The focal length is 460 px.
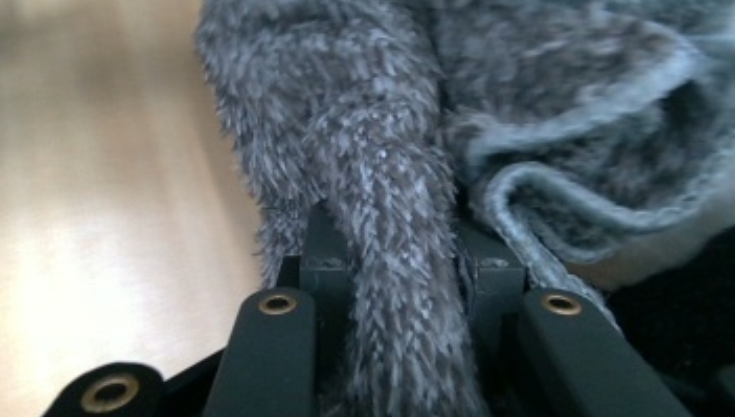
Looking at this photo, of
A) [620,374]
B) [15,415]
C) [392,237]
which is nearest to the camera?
[620,374]

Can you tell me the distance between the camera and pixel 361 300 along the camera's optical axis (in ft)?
0.251

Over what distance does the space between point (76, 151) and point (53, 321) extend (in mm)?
68

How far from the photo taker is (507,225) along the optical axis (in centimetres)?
8.7

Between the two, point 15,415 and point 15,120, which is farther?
point 15,120

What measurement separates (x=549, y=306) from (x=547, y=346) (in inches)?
0.39

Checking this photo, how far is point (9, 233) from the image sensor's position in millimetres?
172

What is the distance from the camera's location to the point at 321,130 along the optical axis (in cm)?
9.2

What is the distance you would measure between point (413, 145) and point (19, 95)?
0.195m

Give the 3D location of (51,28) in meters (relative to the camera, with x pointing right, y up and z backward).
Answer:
(-0.146, 0.083, -0.204)

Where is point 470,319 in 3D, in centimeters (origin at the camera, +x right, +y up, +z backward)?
(1.7, -1.9, -7.7)

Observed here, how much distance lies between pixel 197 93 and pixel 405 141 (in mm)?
130

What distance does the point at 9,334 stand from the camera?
0.522ft

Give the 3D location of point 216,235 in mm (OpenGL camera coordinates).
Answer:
(-56, -10, -166)

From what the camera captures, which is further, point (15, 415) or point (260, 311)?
point (15, 415)

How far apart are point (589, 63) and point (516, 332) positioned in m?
0.049

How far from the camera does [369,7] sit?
3.93 inches

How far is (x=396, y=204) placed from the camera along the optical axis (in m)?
0.081

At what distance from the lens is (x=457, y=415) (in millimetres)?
67

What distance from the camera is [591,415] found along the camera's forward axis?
0.051 meters

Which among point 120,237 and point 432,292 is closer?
point 432,292

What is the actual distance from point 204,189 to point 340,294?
11.4 cm

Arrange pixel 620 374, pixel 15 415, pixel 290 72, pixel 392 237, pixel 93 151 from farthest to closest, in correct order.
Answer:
pixel 93 151 > pixel 15 415 > pixel 290 72 > pixel 392 237 > pixel 620 374
